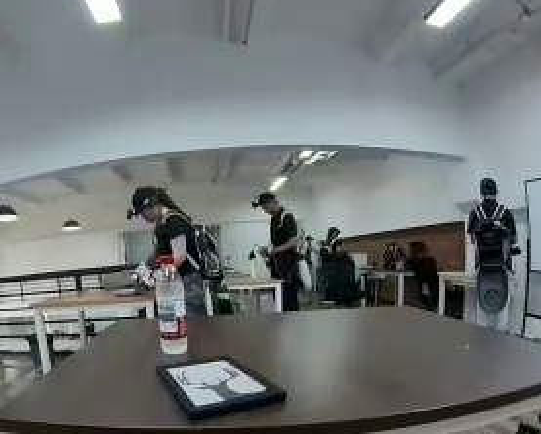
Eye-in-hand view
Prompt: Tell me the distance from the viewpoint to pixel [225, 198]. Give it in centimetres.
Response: The depth is 578.8 centimetres.

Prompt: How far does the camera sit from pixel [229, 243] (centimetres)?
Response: That's 572.7 centimetres.

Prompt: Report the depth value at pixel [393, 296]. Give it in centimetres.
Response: Close to 449.8 centimetres.

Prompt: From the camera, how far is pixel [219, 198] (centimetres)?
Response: 575.5 centimetres or so.

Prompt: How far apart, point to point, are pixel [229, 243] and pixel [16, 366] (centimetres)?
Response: My estimate is 425.2 centimetres.

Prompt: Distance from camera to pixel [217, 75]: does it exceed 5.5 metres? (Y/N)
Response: N.

